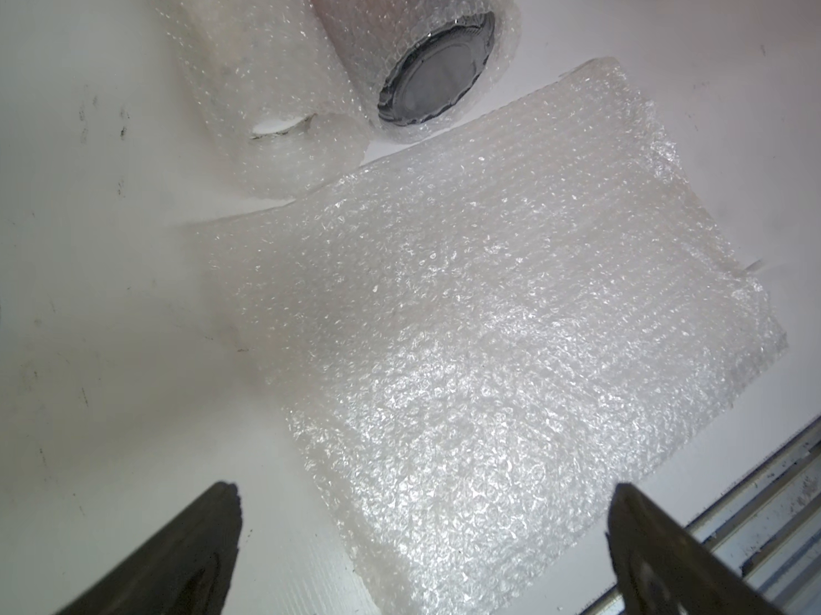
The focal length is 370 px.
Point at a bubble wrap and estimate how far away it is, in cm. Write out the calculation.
Position in the image: (505, 319)
Opposite edges: (301, 445), (720, 234)
Apparent size = sqrt((720 - 301)**2 + (445 - 234)**2) = 469 px
Physical size ~ 39.2 cm
Depth = focal length * physical size / apparent size = 370 * 39.2 / 469 = 30.9 cm
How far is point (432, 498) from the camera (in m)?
0.255
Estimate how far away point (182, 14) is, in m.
0.215
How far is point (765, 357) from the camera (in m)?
0.325
